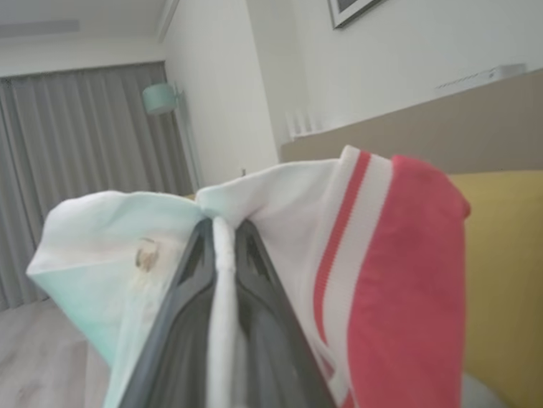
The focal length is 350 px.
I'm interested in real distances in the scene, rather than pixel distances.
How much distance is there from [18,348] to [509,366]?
2.442m

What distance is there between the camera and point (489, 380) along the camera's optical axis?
0.729 metres

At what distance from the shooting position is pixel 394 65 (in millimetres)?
1476

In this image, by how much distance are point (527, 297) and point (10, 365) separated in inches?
90.73

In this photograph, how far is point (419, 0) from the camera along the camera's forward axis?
51.68 inches

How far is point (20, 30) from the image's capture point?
2.744m

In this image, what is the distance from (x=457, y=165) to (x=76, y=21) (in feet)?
10.618

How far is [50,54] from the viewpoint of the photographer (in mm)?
3012

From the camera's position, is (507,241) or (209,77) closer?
(507,241)

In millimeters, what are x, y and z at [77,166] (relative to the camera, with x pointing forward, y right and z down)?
(3133, -1857, -362)

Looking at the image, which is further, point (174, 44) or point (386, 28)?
point (174, 44)

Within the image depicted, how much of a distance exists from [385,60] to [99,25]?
2770 mm

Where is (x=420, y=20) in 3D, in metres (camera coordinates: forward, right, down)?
(1.330, 0.537, -0.666)

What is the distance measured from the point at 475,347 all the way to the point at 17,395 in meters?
1.817

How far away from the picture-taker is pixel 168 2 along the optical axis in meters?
2.844

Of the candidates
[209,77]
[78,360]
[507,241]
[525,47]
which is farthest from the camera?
[209,77]

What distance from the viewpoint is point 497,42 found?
113.0cm

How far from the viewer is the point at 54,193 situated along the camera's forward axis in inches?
118.94

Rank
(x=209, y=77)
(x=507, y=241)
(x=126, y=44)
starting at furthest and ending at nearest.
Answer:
(x=126, y=44) → (x=209, y=77) → (x=507, y=241)

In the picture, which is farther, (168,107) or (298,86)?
(168,107)

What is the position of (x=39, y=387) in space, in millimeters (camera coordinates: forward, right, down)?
(1488, -1083, 865)

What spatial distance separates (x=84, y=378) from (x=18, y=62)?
9.544 feet

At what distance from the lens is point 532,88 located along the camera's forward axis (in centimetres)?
85.7
